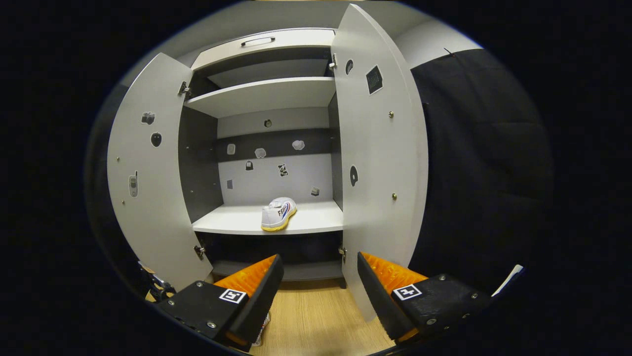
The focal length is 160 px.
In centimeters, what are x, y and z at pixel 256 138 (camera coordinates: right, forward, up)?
(-25.9, 60.9, 21.2)

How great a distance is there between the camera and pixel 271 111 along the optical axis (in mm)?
595

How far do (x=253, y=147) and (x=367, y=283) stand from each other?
2.158 feet

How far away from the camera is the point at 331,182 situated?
66.8cm

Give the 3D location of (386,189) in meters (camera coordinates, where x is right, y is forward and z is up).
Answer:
(0.085, 0.177, -0.010)

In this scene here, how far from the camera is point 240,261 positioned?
0.468m

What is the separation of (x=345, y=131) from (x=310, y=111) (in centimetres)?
37.7

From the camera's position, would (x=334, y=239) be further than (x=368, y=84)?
Yes

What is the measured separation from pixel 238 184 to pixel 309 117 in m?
0.450

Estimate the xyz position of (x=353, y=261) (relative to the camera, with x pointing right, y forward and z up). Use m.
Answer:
(0.085, 0.314, -0.210)

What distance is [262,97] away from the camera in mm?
444

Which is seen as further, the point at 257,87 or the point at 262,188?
the point at 262,188

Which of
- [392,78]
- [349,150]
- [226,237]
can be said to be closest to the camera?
[392,78]

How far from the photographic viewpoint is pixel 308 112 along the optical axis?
0.608 m

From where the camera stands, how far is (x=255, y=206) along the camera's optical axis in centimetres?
58.7

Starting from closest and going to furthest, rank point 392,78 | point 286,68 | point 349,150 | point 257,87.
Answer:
point 392,78 → point 349,150 → point 257,87 → point 286,68

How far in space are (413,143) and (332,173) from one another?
1.707 feet

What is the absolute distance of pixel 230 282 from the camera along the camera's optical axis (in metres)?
0.080

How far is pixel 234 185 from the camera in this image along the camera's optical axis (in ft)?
2.079

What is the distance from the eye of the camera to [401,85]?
0.107 metres

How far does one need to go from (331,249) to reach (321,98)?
65.8cm

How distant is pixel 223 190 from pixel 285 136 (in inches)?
15.64
